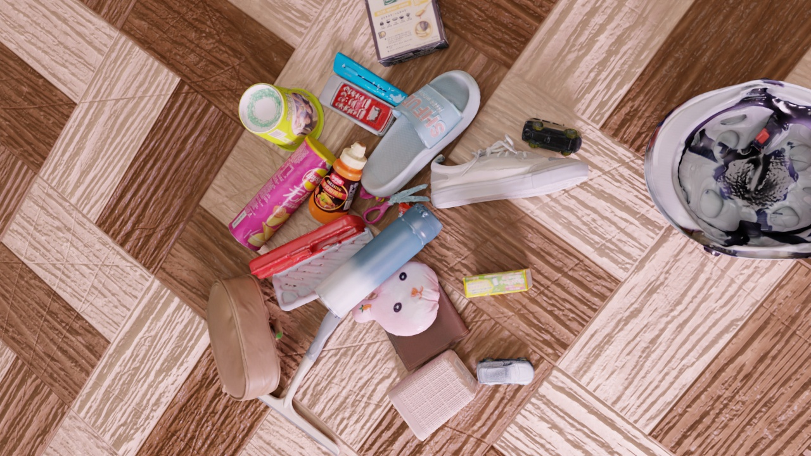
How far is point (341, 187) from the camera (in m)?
0.913
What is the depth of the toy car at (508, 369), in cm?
91.7
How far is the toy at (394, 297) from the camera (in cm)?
93.3
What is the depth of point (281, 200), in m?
0.954
